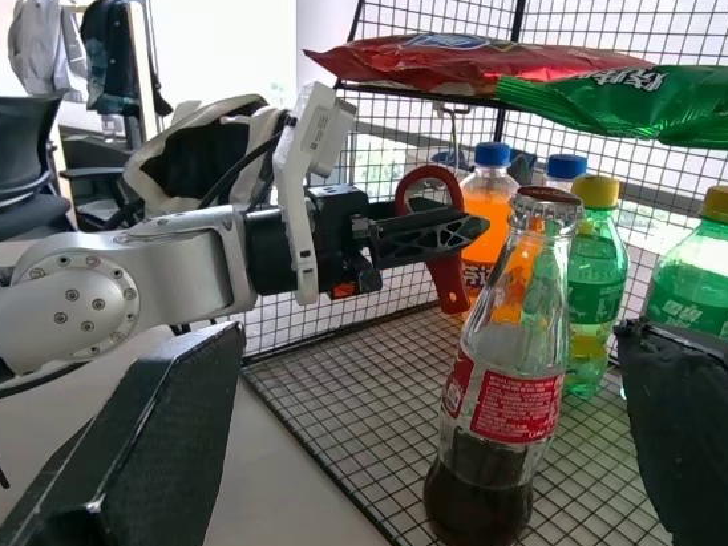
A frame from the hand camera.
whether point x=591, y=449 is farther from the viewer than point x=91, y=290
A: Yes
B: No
A
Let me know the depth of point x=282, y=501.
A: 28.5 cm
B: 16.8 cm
A
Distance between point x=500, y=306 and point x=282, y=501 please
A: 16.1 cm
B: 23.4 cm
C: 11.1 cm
A
